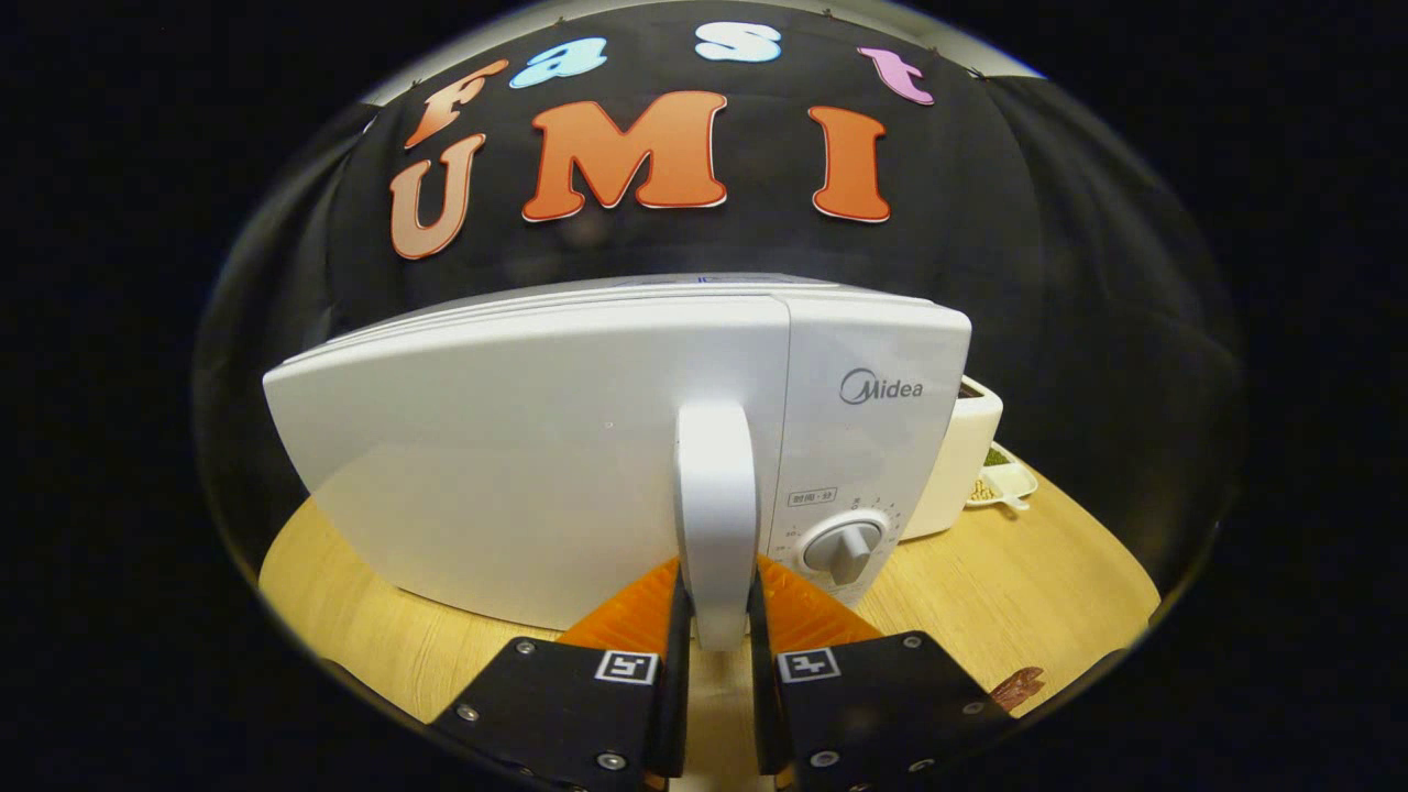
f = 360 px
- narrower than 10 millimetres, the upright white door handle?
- nope
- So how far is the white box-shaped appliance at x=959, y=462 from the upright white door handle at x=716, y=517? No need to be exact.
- It comes to 247 millimetres.
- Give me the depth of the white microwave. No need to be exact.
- Roughly 111 millimetres from the viewpoint.
